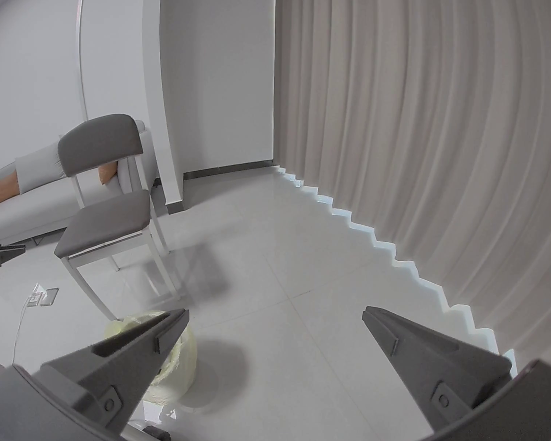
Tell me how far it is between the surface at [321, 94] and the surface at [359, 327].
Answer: 156 cm
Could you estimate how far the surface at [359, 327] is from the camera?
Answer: 70 cm
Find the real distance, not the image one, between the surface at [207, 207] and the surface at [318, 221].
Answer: 91 cm
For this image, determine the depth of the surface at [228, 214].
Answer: 143 cm
